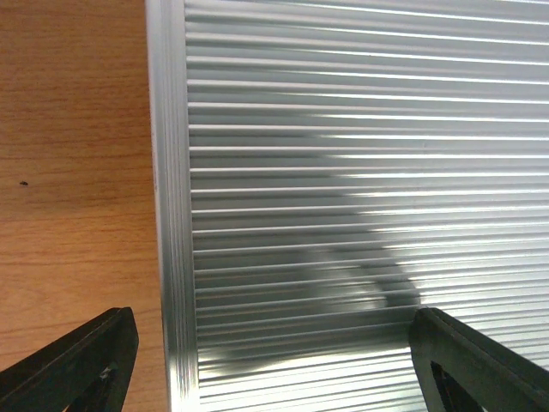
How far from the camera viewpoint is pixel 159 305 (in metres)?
0.143

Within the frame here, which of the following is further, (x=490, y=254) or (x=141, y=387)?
(x=141, y=387)

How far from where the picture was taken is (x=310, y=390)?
0.096 metres

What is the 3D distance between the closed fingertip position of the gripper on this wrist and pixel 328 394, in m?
0.026

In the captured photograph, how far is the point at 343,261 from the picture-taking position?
90 mm

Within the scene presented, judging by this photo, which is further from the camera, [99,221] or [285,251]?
[99,221]

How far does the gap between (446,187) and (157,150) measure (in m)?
0.075

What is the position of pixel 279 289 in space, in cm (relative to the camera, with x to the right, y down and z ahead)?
(0.2, 2.2, 8.8)

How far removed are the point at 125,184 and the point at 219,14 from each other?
83 millimetres

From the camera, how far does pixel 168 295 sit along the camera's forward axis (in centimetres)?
8.2

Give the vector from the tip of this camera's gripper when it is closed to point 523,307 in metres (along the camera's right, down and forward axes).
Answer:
(0.077, -0.004, 0.006)

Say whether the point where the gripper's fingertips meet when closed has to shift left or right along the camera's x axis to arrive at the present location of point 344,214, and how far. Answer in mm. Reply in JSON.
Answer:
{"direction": "right", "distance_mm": 18}

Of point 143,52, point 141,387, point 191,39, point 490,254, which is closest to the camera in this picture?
point 191,39

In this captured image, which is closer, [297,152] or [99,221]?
[297,152]

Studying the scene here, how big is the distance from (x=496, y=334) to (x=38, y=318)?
6.61 inches

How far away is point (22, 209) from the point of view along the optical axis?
0.421ft

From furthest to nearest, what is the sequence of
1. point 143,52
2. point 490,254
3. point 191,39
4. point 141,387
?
1. point 141,387
2. point 143,52
3. point 490,254
4. point 191,39

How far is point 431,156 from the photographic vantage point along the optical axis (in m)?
0.088

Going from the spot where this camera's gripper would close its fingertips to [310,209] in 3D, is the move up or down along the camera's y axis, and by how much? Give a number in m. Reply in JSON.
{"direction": "up", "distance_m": 0.034}

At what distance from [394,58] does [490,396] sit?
0.247 feet

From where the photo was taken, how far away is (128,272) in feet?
0.454

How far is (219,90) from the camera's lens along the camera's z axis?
0.253 ft

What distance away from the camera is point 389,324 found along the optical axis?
9.6cm

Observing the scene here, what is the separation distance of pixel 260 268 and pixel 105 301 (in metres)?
0.088

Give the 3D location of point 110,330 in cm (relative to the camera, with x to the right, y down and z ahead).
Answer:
(-3.9, 3.0, 8.1)

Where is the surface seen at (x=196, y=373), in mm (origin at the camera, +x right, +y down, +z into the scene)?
(-20, 44, 88)
